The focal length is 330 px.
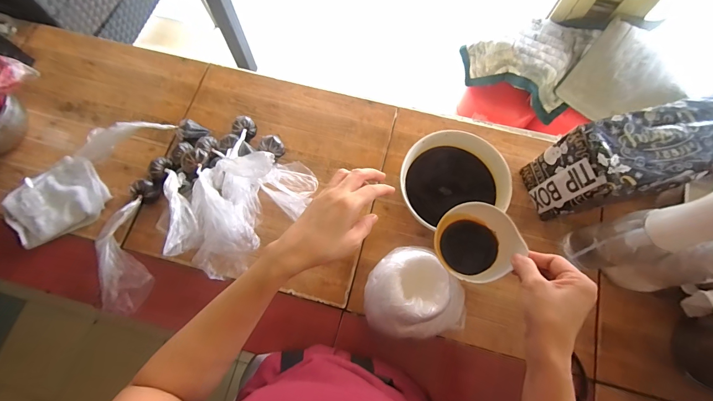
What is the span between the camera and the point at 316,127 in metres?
0.642

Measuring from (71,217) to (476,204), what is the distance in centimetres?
66.5

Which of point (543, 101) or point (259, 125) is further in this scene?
point (543, 101)

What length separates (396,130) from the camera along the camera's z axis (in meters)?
0.640

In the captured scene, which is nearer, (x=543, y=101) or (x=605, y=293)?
(x=605, y=293)

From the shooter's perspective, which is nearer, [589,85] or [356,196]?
[356,196]

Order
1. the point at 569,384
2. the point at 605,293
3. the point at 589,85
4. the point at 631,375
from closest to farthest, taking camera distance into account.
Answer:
1. the point at 569,384
2. the point at 631,375
3. the point at 605,293
4. the point at 589,85

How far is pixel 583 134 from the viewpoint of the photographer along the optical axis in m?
0.451

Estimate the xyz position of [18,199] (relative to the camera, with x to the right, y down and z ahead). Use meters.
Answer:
(-0.560, -0.002, 0.547)

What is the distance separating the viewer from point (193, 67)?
26.39 inches

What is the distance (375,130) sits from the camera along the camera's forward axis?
64.1 cm

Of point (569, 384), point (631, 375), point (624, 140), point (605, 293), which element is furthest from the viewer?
point (605, 293)

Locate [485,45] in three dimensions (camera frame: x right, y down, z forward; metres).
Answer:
(0.417, -0.503, 1.069)

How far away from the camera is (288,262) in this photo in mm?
337

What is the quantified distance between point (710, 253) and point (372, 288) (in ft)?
1.330

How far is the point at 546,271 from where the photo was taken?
1.261 ft

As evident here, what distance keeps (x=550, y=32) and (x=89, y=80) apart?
1.221 meters

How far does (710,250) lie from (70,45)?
1.129 metres

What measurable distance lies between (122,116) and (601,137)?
83.2 centimetres

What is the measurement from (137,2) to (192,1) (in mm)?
845

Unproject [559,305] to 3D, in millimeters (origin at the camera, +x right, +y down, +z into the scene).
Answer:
(208, 108, 338)

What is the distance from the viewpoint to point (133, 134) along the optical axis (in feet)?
1.999

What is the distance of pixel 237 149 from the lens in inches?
22.29
